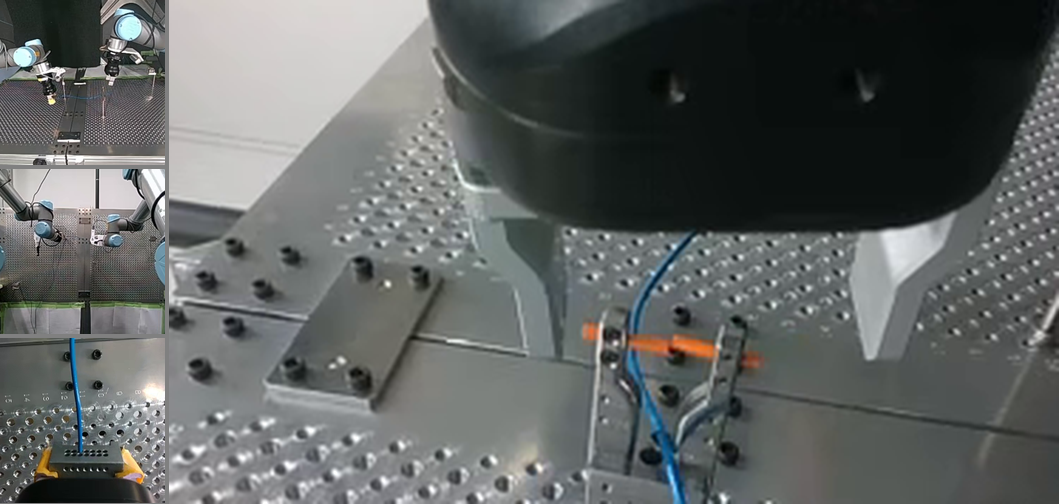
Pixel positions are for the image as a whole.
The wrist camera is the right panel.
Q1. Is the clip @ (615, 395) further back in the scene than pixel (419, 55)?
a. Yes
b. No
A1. b

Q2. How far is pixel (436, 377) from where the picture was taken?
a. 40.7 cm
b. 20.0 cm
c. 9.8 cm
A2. a

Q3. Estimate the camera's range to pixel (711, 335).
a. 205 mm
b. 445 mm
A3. b

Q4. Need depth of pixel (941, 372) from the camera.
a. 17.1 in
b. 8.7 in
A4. a

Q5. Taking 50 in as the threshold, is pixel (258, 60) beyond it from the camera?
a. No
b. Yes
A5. b

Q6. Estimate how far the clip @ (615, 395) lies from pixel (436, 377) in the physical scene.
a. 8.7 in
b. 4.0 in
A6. a

